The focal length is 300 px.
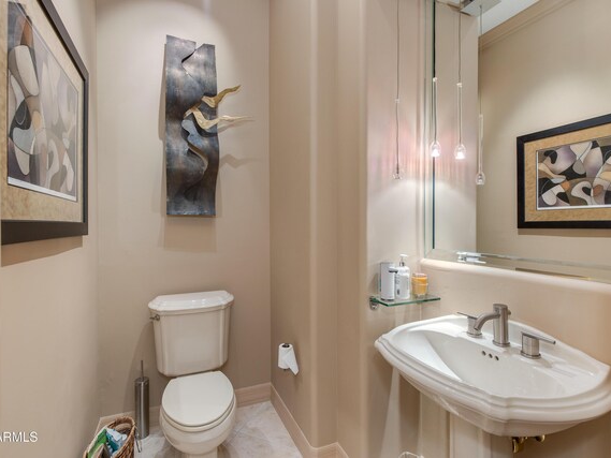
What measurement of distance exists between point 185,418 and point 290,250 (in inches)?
38.1

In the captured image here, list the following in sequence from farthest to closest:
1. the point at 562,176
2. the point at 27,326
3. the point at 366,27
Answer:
the point at 366,27
the point at 562,176
the point at 27,326

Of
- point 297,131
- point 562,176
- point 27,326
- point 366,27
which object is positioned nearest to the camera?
point 27,326

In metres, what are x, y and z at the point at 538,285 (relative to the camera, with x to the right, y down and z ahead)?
(0.79, 0.19, 1.03)

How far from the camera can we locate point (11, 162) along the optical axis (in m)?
0.79

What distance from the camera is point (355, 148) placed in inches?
56.6

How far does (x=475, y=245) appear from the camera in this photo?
1.33 metres

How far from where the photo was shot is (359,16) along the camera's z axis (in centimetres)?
138

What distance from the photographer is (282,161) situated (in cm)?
193

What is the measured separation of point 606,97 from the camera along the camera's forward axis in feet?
2.99

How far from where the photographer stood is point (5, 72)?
2.43ft

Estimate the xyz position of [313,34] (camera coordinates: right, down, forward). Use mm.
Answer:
(37, -970, 1520)

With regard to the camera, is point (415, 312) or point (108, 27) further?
point (108, 27)

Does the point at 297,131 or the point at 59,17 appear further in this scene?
the point at 297,131

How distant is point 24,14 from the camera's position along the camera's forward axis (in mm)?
834

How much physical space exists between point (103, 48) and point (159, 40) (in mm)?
328

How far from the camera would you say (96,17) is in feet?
5.89

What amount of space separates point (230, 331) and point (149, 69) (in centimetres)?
180

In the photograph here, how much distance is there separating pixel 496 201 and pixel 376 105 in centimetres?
66

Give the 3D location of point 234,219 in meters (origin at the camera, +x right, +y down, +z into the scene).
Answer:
(-0.49, -0.07, 2.12)

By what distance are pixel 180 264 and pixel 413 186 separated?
4.97 ft

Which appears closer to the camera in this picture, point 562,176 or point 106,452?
point 562,176

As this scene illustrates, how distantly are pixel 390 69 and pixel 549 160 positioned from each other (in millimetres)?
758
